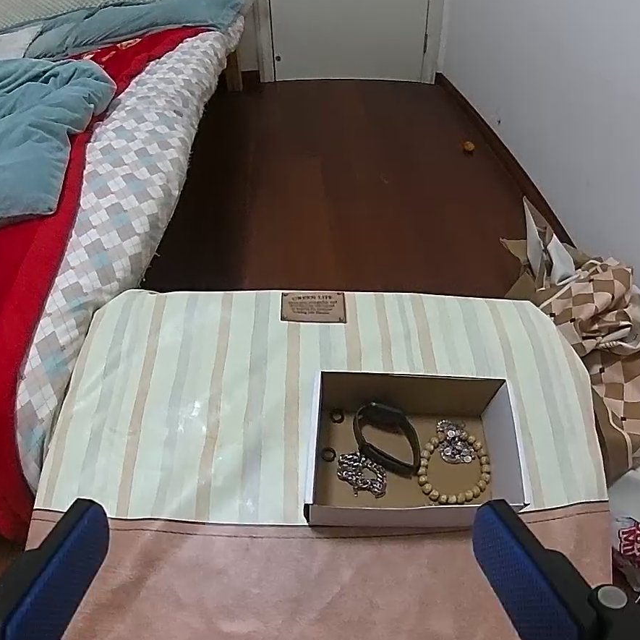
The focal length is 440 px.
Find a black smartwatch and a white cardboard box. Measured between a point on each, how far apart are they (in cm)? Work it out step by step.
Black smartwatch: pixel (378, 415), depth ≈ 41.5 cm
White cardboard box: pixel (483, 405), depth ≈ 40.9 cm
Difference across the image ≈ 10.8 cm
Depth difference = 41.5 - 40.9 = 0.6 cm
Straight-line distance = √(difference across the image² + depth difference²) = √(10.8² + 0.6²) = 10.8 cm
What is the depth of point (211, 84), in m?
1.07
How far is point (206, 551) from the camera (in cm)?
37.1
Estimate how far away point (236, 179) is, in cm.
144.4
